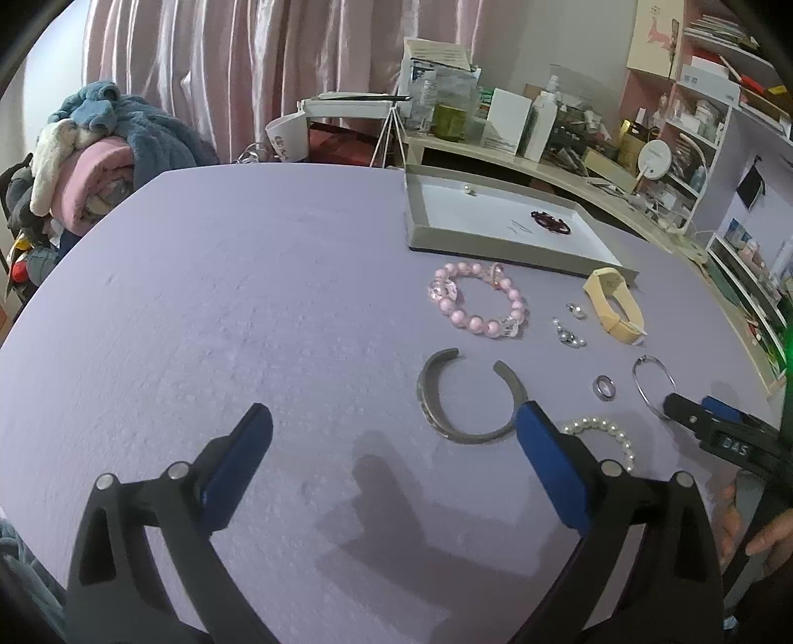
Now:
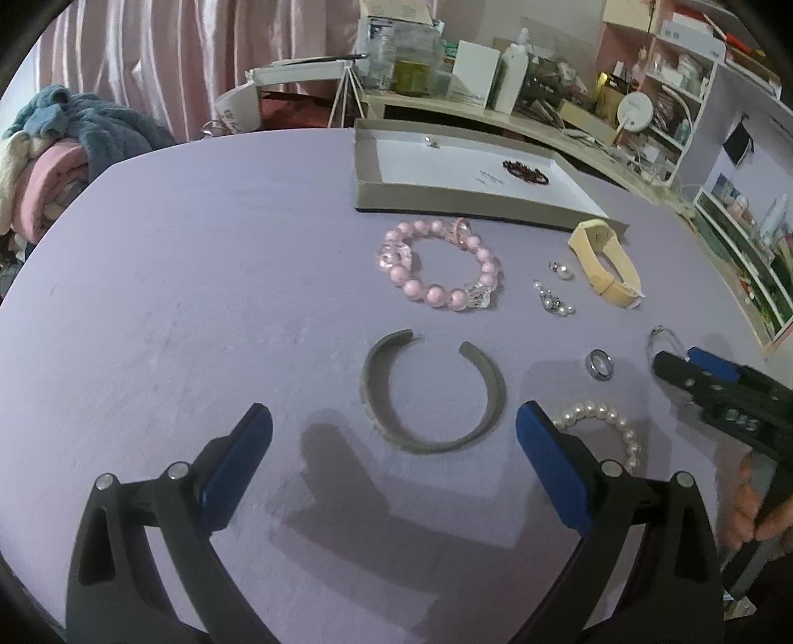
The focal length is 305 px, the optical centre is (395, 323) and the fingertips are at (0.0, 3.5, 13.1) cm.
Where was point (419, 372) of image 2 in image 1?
[462, 382]
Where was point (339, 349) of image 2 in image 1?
[400, 360]
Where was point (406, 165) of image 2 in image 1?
[448, 210]
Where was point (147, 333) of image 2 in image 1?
[223, 330]
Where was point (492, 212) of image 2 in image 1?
[521, 259]
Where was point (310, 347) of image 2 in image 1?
[375, 356]
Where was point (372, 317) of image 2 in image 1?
[425, 337]
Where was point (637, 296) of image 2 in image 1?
[640, 334]
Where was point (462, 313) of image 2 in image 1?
[495, 340]
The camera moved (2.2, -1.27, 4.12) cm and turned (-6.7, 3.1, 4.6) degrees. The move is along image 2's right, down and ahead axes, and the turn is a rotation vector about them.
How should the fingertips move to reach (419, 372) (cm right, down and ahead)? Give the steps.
Match in image 1: (462, 382)
Lens distortion: small
With the camera's turn undone = (462, 382) rotated by (6.7, -3.1, -4.6) degrees = (447, 341)
Shift in y = 341 - 372 = -31 px
Pixels from centre = 341 - 323 = 18 px
Depth = (focal length * move down - pixels from centre * move ahead) / shift = (305 * (-1.27) - 18 * 4.12) / (-31) = (-387.35 - 74.16) / (-31) = -461.51 / (-31) = 14.9 cm
Right of the camera = (x - centre x) * depth / focal length = (419 - 395) * 14.9 / 305 = 1.2 cm
Down from the camera = (y - centre y) * depth / focal length = (372 - 323) * 14.9 / 305 = 2.4 cm
Offset = (right, down, depth) - fingertips = (1.2, 2.4, 14.9) - (0.0, 3.5, 13.1) = (1.2, -1.1, 1.8) cm
Would closing now pinch that exact spot? no
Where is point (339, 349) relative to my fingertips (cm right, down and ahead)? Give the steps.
Match in image 1: (400, 360)
Lens distortion: small
With the camera's turn undone = (400, 360) rotated by (6.7, -3.1, -4.6) degrees = (385, 324)
Shift in x = 385 - 339 = 46 px
Pixels from centre = 385 - 395 = -10 px
Depth = (focal length * move right - pixels from centre * move ahead) / shift = (305 * 2.2 - (-10) * 4.12) / 46 = (671 - (-41.2)) / 46 = 712.2 / 46 = 15.5 cm
Right of the camera = (x - centre x) * depth / focal length = (339 - 395) * 15.5 / 305 = -2.8 cm
Down from the camera = (y - centre y) * depth / focal length = (349 - 323) * 15.5 / 305 = 1.3 cm
Offset = (right, down, depth) - fingertips = (-2.8, 1.3, 15.5) - (0.0, 3.5, 13.1) = (-2.8, -2.2, 2.4) cm
Would closing now pinch that exact spot? no
